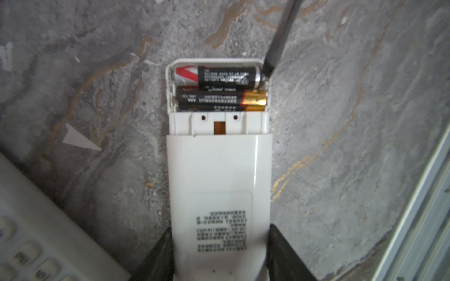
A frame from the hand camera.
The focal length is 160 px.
Question: Give the 3D distance separating the white remote at (47, 250) and the battery at (213, 78). Measure in centimeters. Roughly is fine.
Answer: 10 centimetres

Question: Check the length of the battery at (213, 78). Measure in centimeters. Roughly is fine.
Answer: 5 centimetres

